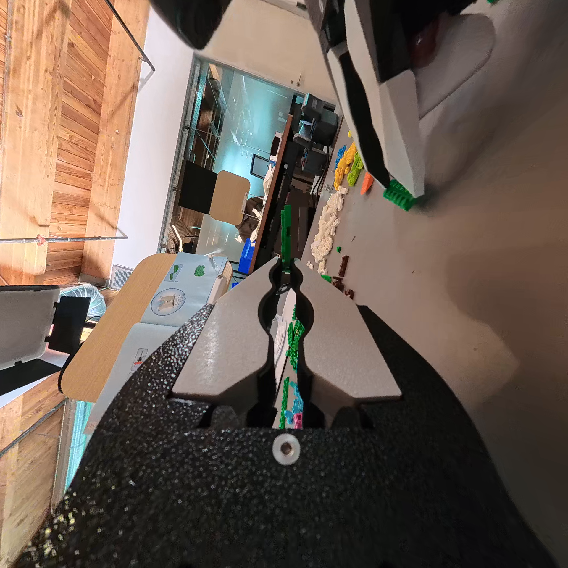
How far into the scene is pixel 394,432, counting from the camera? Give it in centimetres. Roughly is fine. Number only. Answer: 6
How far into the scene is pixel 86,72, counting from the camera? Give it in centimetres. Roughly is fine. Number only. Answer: 295
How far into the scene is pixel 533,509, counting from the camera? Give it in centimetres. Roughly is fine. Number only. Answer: 7
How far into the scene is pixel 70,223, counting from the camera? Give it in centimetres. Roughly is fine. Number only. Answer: 331
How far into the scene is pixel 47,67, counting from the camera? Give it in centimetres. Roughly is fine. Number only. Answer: 220
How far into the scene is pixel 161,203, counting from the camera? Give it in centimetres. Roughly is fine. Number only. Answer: 373
